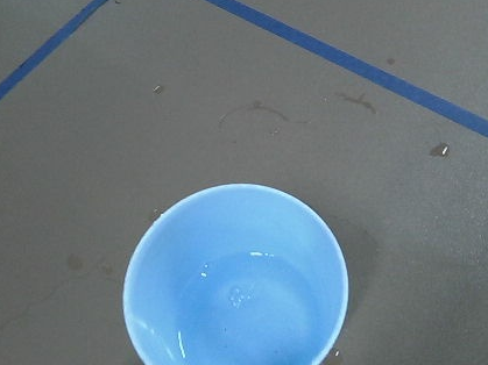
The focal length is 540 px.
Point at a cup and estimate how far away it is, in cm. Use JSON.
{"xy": [234, 292], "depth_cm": 25.3}
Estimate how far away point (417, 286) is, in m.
0.260
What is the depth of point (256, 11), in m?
0.348
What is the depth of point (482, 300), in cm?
25.4
